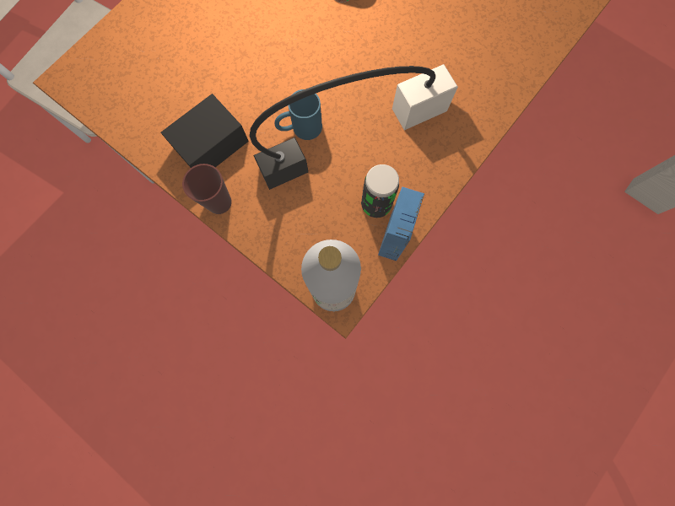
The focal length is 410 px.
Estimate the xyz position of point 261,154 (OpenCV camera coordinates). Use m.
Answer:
(-0.154, -0.198, 0.829)

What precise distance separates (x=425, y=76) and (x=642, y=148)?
1604mm

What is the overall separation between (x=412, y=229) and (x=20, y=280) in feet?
6.030

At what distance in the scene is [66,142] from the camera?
6.240ft

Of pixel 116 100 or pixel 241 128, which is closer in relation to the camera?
pixel 241 128

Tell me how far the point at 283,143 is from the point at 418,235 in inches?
13.24

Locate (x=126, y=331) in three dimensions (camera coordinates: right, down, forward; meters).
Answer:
(-0.875, 0.328, 1.710)

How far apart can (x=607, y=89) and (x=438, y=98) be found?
5.271ft

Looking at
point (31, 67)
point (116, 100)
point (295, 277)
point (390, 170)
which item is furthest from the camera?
point (31, 67)

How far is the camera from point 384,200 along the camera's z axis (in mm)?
757

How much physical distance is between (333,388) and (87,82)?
130.2cm

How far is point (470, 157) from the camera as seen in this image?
89.5cm

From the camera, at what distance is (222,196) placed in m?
0.794

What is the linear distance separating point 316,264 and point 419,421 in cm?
129.8

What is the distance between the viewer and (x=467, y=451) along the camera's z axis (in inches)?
63.01

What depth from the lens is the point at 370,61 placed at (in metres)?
0.950

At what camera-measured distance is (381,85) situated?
36.82 inches

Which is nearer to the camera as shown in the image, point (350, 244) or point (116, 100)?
point (350, 244)

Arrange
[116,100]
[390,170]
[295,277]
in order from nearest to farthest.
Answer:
[390,170] → [295,277] → [116,100]

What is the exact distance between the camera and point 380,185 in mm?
741

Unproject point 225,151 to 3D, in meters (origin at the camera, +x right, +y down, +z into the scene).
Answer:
(-0.237, -0.216, 0.873)

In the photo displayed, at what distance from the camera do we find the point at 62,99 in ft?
3.060
